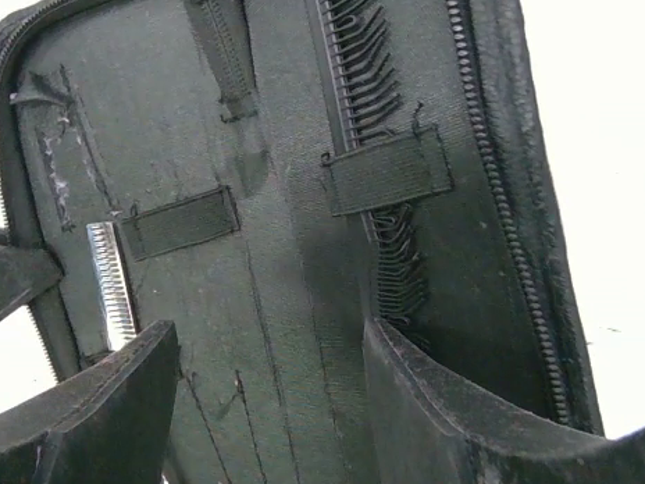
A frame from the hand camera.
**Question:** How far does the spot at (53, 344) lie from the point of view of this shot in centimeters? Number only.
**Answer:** 21.2

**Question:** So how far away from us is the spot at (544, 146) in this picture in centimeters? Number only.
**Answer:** 14.0

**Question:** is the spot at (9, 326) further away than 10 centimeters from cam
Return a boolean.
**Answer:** True

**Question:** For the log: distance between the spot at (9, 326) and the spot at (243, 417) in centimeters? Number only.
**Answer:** 14.2

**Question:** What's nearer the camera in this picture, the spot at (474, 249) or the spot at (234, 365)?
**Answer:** spot at (474, 249)

